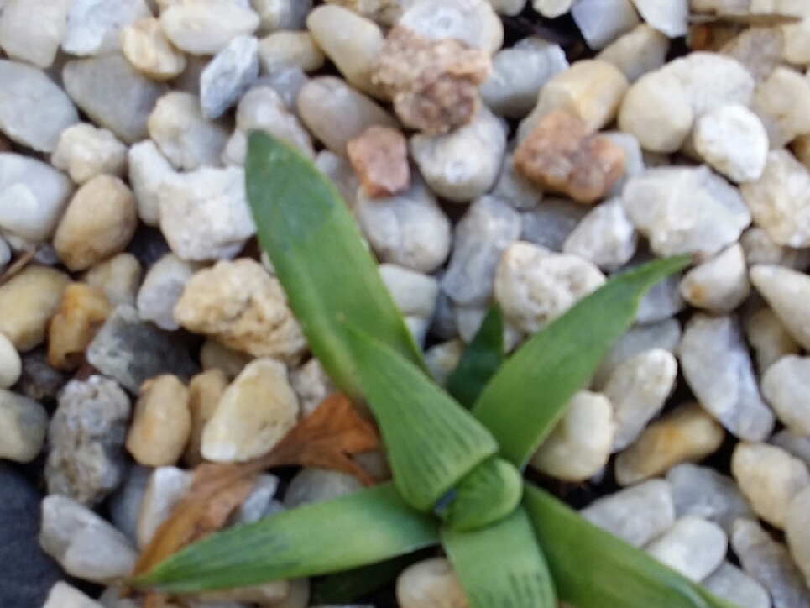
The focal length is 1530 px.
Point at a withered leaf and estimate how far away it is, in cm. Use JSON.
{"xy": [239, 479], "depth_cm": 20.1}
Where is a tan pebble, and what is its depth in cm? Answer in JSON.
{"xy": [241, 310], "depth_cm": 20.7}
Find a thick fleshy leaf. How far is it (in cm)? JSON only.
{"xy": [299, 544], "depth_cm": 18.7}
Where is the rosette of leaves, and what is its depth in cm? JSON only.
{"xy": [467, 469], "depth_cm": 18.8}
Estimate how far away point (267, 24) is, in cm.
22.6
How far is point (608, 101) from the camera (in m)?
0.216
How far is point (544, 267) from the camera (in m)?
0.204
